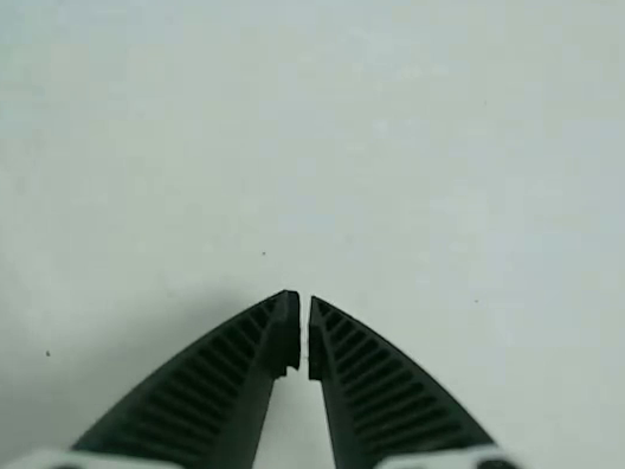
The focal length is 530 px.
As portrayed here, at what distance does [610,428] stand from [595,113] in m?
0.094

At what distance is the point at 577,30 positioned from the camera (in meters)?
0.169

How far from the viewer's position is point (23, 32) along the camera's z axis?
0.482 feet

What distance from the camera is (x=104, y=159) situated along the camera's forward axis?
144 millimetres

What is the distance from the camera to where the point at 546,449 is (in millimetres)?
144

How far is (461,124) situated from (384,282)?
0.175ft

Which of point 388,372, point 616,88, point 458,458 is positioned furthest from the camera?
point 616,88

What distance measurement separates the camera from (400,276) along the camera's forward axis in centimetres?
14.8

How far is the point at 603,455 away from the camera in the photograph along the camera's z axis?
5.74 inches

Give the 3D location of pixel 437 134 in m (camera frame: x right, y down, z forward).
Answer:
(0.037, -0.030, 0.157)

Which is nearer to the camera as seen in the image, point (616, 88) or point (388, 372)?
point (388, 372)

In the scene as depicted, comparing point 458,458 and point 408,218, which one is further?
point 408,218

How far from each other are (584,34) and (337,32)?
80 millimetres

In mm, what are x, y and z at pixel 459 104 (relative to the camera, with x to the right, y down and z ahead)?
(44, -39, 159)

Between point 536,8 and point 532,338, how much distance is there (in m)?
0.103

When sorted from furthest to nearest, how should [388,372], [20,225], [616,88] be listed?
1. [616,88]
2. [20,225]
3. [388,372]

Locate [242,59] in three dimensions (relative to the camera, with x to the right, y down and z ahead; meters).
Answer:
(-0.020, -0.050, 0.154)

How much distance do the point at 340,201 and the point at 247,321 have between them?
49 millimetres

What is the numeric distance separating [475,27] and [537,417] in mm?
116

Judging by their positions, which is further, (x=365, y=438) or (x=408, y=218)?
(x=408, y=218)

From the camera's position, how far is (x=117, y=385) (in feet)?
0.441

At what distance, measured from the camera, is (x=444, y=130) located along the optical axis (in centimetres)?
15.7

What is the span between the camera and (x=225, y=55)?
0.153m
